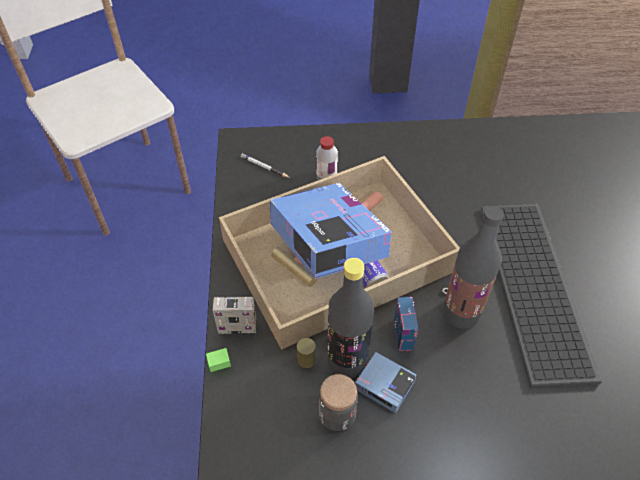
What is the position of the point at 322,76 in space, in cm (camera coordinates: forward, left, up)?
(322.0, -1.3, 83.6)

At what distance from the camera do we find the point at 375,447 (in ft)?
3.56

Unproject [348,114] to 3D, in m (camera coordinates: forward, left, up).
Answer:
(3.037, -0.137, 0.605)

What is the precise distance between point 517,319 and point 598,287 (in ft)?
0.67

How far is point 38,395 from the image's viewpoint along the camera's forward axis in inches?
84.27

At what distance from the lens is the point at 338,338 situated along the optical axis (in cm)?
106.3

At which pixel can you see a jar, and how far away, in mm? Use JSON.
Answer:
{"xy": [338, 402], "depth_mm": 1032}

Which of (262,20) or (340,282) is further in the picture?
(262,20)

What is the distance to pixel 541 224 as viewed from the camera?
1373 millimetres

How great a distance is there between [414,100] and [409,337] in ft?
7.04

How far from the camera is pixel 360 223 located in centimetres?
122.6

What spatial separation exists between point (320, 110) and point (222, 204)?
172.7 centimetres

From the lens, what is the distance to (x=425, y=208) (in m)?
1.32

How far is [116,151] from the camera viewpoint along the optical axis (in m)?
2.88

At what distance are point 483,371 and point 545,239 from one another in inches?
13.76

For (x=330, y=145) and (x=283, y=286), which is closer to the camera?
(x=283, y=286)

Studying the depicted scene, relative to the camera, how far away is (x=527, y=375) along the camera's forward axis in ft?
3.81

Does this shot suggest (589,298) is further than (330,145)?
No
